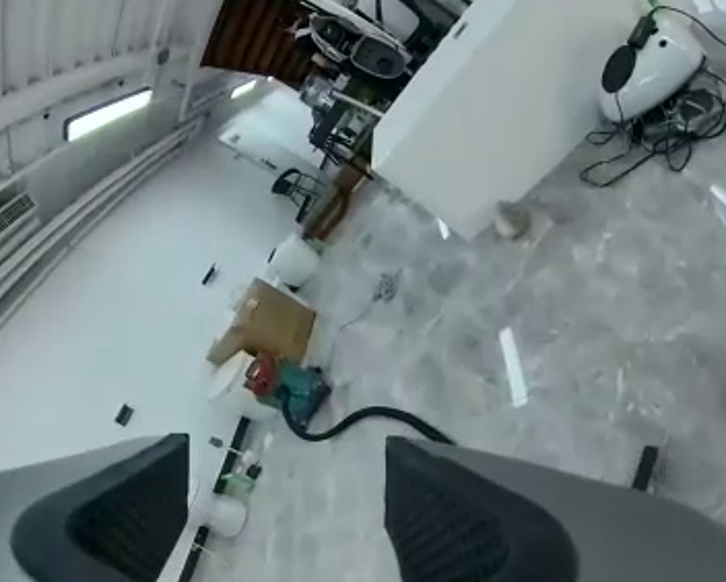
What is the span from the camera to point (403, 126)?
123.3 centimetres

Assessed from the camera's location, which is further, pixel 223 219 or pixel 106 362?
pixel 223 219

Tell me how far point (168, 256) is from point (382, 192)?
2424 millimetres

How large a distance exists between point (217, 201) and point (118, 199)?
1.388 meters

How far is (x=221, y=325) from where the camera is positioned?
97.25 inches

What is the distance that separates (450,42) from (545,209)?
0.928 metres

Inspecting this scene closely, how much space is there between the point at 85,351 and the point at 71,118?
196.9 cm

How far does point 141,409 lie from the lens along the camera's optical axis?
6.913ft

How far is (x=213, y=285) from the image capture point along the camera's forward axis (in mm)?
3213

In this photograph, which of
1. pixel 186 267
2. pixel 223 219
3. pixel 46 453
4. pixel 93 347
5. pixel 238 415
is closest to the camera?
pixel 46 453

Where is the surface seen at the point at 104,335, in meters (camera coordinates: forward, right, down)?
(2.159, -2.285, 0.430)

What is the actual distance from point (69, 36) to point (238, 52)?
2.690 m

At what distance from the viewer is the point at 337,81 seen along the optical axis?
3.809m

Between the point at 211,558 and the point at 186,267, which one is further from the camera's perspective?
the point at 186,267

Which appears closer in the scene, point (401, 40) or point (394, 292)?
point (394, 292)

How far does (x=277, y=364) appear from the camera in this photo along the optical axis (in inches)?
69.21

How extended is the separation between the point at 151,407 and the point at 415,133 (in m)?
2.773

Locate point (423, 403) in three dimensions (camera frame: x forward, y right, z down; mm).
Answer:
(1191, 242, 426)

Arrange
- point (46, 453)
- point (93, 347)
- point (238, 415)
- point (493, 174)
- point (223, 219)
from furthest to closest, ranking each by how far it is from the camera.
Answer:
point (223, 219) > point (238, 415) > point (93, 347) > point (46, 453) > point (493, 174)

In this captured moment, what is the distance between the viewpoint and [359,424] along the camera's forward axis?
1.439m

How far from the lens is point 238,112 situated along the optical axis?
5.270 meters

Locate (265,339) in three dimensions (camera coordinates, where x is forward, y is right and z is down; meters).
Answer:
(2.329, -0.751, 0.386)

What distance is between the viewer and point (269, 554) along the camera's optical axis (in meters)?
1.303
